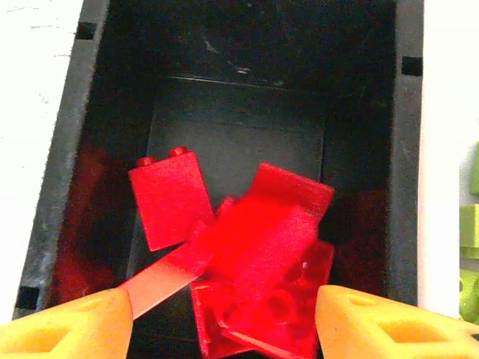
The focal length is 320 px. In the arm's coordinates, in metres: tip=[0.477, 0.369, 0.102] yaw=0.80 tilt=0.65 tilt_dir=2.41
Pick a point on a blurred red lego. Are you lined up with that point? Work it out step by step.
Blurred red lego: at (272, 238)
Where the gripper would land if lowered straight down: (225, 289)
Gap right in the picture ~ 0.019 m
Gap up in the picture ~ 0.018 m
Picture right, in the arm's axes = (cos(yaw), sin(yaw)) = (cos(0.80), sin(0.80)) = (0.697, 0.717)
Picture up, in the arm's axes = (-sin(yaw), cos(yaw)) = (-0.717, 0.697)
Move = gap right * picture right + gap up * picture up = 0.019 * (0.697, 0.717) + 0.018 * (-0.717, 0.697) = (0.000, 0.026) m
New position = tip + move = (0.477, 0.369) + (0.000, 0.026) = (0.477, 0.395) m
Length of the move = sqrt(0.000**2 + 0.026**2) = 0.026 m
Lined up (within 0.02 m)? 0.026 >= 0.02, so no
